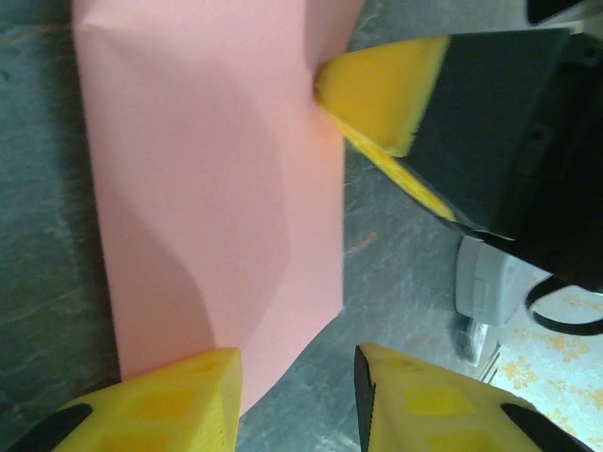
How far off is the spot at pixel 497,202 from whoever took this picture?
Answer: 10.8 cm
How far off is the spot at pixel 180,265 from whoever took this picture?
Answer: 9.2 cm
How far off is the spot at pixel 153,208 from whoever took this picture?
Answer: 8.3 cm
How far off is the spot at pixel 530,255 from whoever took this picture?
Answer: 11.1 cm
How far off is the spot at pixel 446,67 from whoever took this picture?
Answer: 9.9 cm
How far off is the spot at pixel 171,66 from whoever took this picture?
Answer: 8.2 cm
